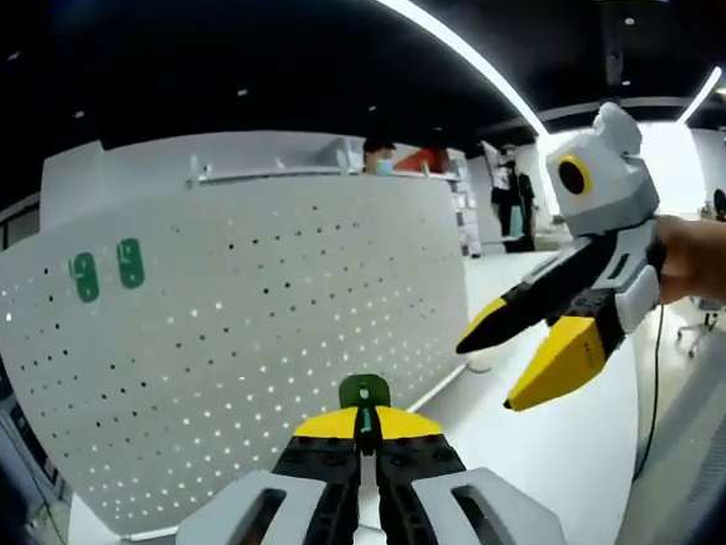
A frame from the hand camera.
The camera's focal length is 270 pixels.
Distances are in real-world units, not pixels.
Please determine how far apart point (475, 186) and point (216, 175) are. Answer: 4.840 meters.
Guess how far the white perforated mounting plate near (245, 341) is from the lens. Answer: 0.243 meters.
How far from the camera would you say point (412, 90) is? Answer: 2.587 meters.
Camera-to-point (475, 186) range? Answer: 5.025 meters.
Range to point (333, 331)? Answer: 0.309 meters.
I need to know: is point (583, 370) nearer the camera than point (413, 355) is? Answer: Yes.
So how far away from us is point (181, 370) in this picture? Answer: 0.199 meters.
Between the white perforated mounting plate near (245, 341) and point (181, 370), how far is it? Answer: 0.075 meters.
